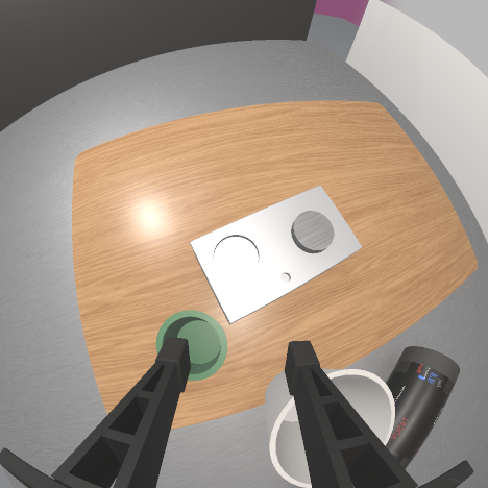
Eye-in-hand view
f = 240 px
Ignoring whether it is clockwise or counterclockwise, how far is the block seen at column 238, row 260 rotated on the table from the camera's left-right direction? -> 28°.
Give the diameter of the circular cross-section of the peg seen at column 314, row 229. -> 33 millimetres.
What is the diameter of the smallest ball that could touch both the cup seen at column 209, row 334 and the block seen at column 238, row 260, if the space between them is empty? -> 6 millimetres.
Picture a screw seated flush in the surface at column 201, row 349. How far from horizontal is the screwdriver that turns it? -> 90°.
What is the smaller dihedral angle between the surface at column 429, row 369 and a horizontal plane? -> 45°.
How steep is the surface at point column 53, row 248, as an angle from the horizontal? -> 0°.
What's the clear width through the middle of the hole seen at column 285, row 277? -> 8 millimetres.
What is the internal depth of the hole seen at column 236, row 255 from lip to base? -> 4 millimetres.
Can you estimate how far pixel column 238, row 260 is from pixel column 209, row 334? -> 66 millimetres.
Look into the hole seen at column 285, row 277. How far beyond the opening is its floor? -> 3 millimetres.
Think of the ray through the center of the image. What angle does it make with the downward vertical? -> 21°.
